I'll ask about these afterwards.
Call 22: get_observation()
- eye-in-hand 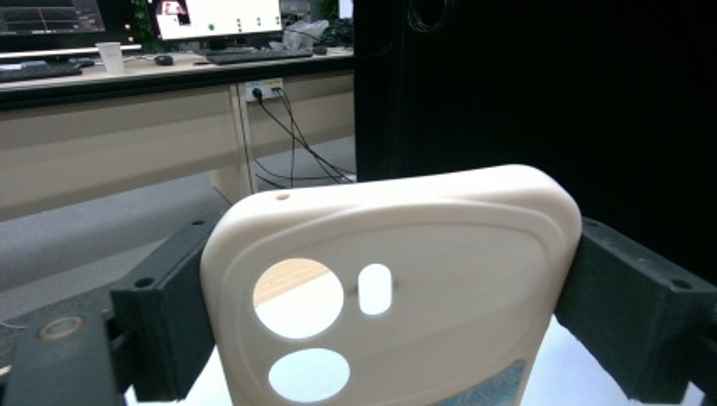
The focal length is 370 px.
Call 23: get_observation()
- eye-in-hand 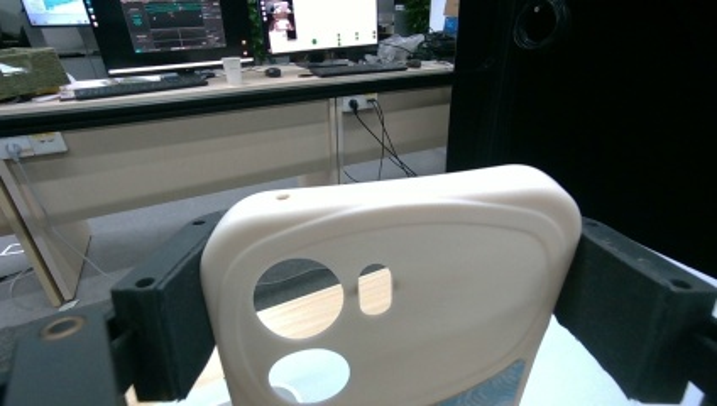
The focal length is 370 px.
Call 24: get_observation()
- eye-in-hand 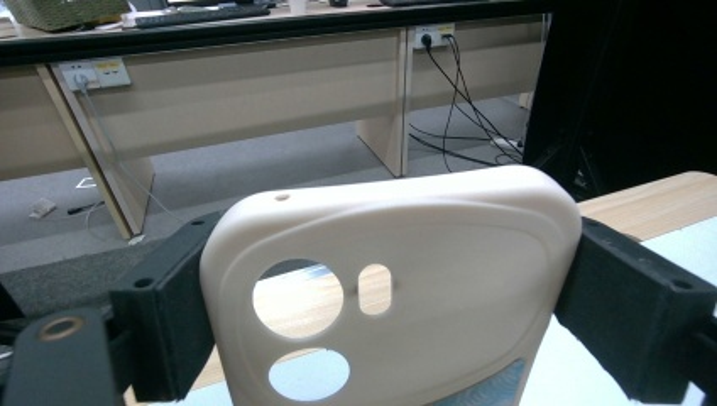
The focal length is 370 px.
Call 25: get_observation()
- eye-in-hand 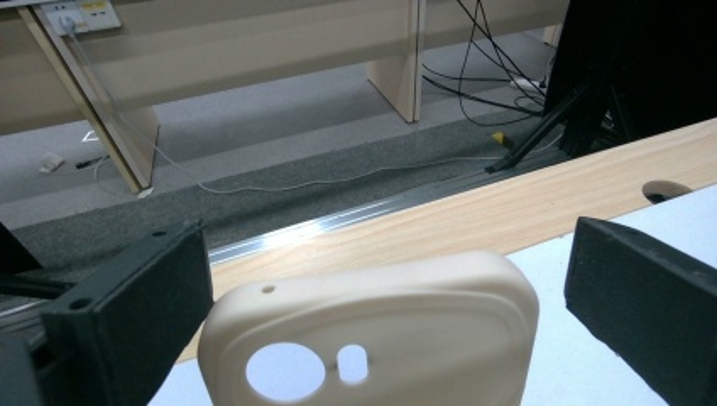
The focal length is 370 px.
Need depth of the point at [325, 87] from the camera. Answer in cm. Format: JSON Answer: {"estimate_cm": 214}
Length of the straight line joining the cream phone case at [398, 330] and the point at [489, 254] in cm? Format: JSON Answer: {"estimate_cm": 3}
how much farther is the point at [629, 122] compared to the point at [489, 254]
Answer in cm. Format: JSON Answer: {"estimate_cm": 112}
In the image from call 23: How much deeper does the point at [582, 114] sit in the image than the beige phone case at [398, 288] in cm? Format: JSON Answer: {"estimate_cm": 106}
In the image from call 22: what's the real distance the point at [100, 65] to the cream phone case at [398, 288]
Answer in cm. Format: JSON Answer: {"estimate_cm": 179}
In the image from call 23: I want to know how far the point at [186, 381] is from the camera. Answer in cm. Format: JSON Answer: {"estimate_cm": 7}
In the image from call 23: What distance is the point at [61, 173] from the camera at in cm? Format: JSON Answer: {"estimate_cm": 133}
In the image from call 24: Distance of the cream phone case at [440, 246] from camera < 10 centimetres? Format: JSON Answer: {"estimate": true}
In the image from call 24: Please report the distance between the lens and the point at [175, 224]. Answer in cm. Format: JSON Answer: {"estimate_cm": 163}
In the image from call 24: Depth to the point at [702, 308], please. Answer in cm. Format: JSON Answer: {"estimate_cm": 6}
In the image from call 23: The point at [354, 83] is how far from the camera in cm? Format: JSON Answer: {"estimate_cm": 114}
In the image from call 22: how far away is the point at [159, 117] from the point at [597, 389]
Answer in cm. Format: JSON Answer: {"estimate_cm": 156}
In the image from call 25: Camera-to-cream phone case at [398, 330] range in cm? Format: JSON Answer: {"estimate_cm": 7}
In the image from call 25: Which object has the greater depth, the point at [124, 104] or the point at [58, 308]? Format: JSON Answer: {"estimate": "point at [124, 104]"}
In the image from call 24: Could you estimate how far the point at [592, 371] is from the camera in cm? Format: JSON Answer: {"estimate_cm": 27}
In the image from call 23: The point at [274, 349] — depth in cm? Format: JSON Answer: {"estimate_cm": 8}
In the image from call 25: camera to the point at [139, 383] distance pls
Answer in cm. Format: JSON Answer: {"estimate_cm": 6}
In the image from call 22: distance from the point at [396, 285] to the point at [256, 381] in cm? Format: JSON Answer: {"estimate_cm": 4}
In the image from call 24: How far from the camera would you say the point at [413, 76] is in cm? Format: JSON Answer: {"estimate_cm": 156}
